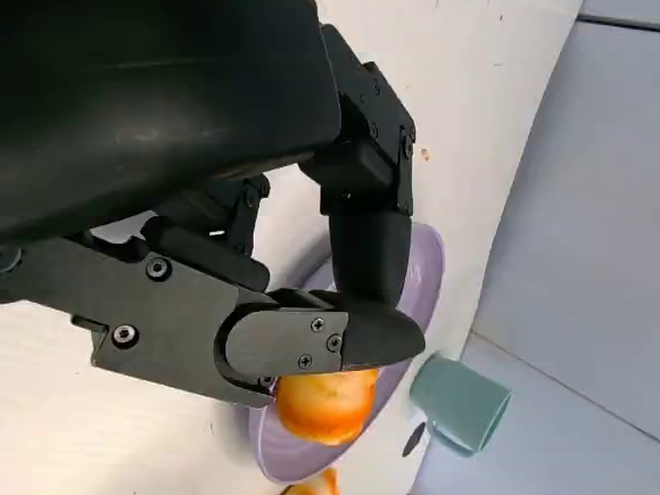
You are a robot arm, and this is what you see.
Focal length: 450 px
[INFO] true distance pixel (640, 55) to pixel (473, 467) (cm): 60
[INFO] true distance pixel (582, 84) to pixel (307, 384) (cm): 41
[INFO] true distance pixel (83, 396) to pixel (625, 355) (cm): 53
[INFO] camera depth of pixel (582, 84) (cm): 45
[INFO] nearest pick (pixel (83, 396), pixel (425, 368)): pixel (83, 396)
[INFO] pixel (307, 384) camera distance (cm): 26
